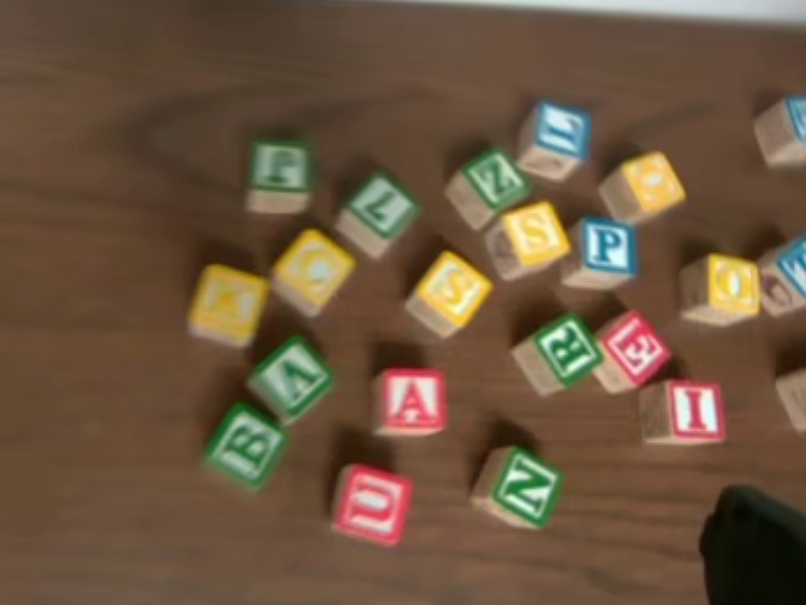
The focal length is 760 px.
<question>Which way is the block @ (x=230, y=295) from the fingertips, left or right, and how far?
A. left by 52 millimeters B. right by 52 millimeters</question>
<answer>A.</answer>
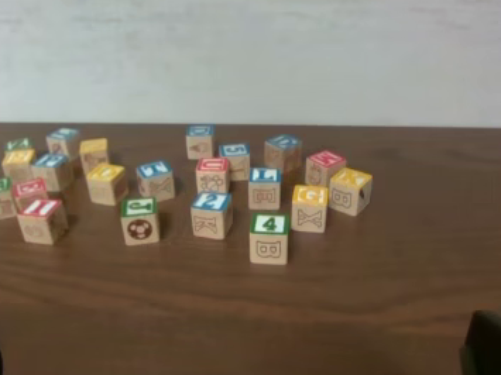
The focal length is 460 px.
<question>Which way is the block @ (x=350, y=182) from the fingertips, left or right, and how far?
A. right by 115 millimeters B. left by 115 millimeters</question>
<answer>A.</answer>
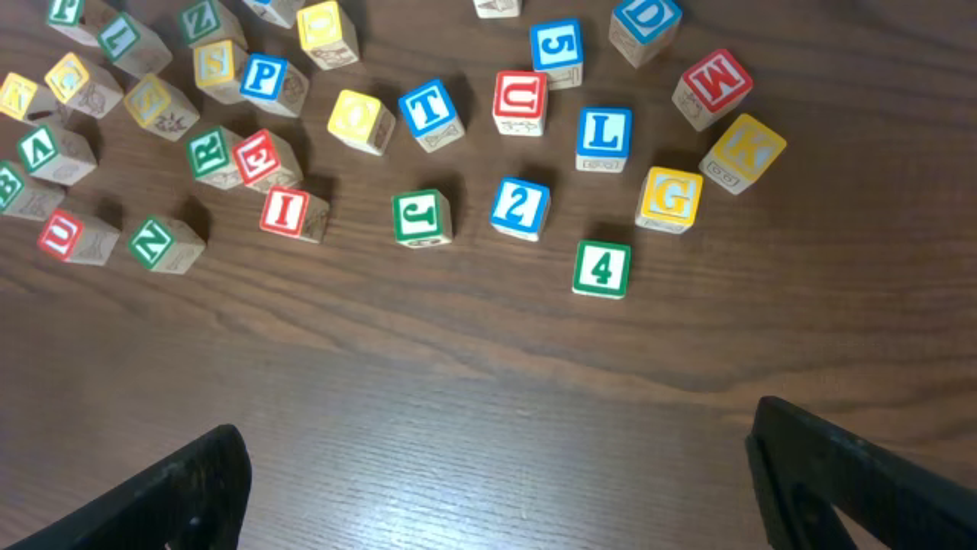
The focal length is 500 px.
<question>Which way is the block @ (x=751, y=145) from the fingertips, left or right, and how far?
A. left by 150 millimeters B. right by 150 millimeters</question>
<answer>B.</answer>
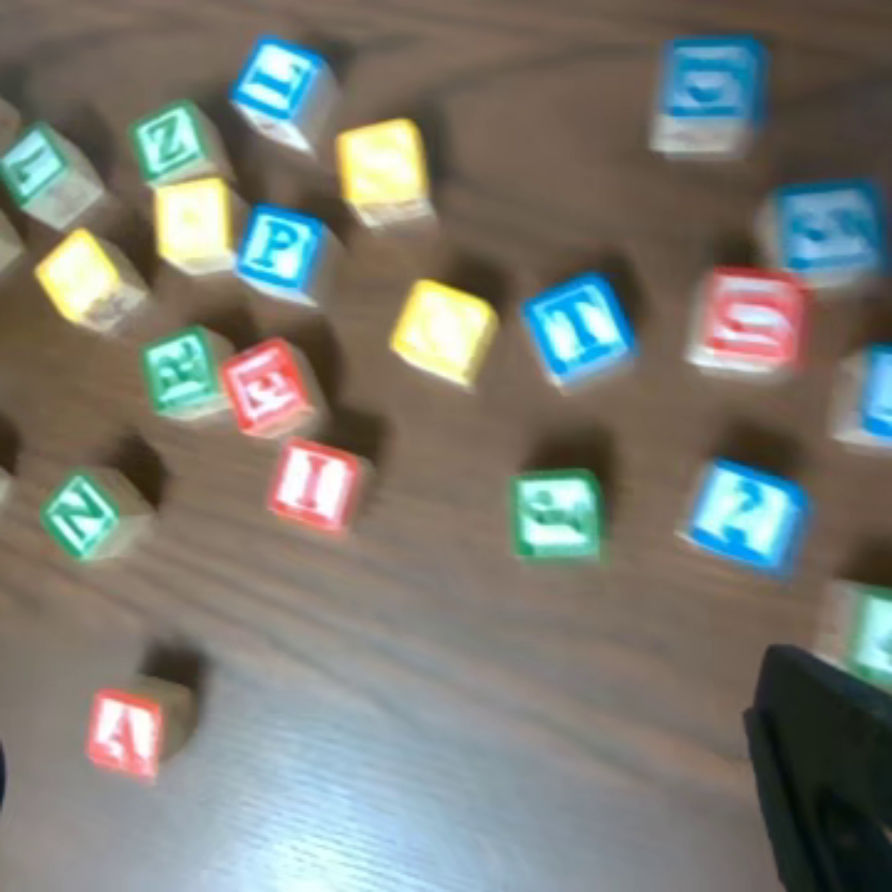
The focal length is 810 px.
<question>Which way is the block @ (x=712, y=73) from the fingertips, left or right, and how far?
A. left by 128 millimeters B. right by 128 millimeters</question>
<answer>B.</answer>
